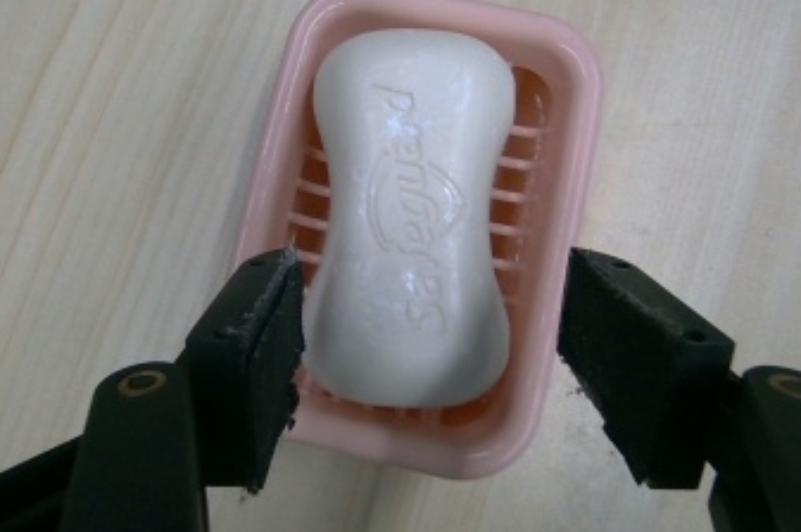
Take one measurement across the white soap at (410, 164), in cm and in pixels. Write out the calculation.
Physical span ~ 9.0 cm
Edges: (406, 407), (413, 29)
Apparent span = sqrt((413 - 406)**2 + (407 - 29)**2) = 378 px
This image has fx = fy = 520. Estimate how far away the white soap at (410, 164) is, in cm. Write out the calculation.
Depth = focal length * physical span / apparent span = 520 * 9.0 / 378 = 12.4 cm
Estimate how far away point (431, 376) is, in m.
0.12
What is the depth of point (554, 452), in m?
0.16
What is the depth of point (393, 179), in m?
0.12
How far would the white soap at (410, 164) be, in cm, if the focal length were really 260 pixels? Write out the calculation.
Depth = focal length * physical span / apparent span = 260 * 9.0 / 378 = 6.2 cm
